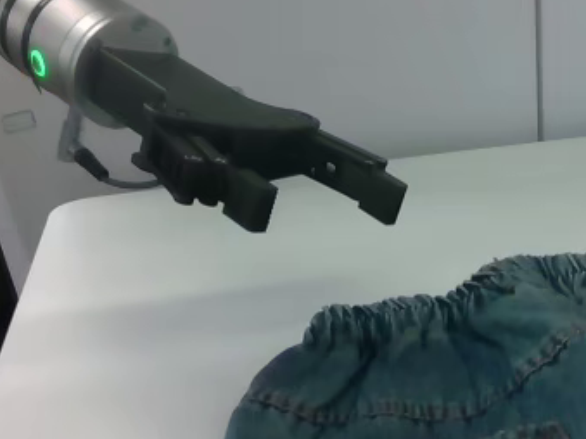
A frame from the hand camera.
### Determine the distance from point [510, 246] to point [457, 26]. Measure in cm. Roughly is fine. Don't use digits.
twenty-two centimetres

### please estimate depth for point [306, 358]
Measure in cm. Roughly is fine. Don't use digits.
fifty centimetres

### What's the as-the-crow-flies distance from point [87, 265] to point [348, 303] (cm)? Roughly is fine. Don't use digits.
nineteen centimetres

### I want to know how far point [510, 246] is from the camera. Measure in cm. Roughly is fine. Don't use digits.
sixty-four centimetres

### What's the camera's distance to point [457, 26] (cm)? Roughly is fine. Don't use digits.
seventy-nine centimetres

